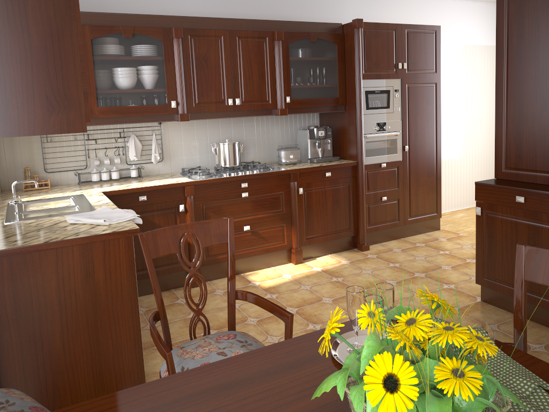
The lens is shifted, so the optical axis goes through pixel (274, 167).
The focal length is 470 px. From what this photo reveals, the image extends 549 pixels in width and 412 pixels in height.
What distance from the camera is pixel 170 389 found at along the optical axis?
0.98 metres

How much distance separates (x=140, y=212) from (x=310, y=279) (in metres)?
1.36

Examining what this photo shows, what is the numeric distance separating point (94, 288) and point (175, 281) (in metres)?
1.53

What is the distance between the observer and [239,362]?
3.50 feet

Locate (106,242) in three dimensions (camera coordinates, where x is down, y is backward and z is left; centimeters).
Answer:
(33, -209, 74)

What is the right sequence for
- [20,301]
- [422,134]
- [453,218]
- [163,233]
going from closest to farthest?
[163,233] → [20,301] → [422,134] → [453,218]

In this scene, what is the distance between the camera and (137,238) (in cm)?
339

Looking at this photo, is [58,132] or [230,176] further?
[230,176]

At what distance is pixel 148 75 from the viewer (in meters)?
3.45

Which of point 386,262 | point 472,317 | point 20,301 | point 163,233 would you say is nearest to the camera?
point 163,233

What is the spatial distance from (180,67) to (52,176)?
1296 mm

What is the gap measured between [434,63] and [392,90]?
0.59m

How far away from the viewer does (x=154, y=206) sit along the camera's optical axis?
3431 mm

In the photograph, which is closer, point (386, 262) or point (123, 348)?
point (123, 348)

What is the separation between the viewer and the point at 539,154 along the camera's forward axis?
2.77 m

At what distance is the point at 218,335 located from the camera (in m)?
1.55

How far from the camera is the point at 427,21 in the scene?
17.2 ft

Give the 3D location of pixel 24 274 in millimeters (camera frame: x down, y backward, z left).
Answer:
(438, -1945, 1026)

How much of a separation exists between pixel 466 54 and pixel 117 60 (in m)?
4.07

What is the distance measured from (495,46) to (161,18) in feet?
13.9

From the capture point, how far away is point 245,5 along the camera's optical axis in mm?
4235

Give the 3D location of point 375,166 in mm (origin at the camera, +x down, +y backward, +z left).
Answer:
(-19, -4351, -928)

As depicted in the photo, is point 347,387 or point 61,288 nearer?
point 347,387
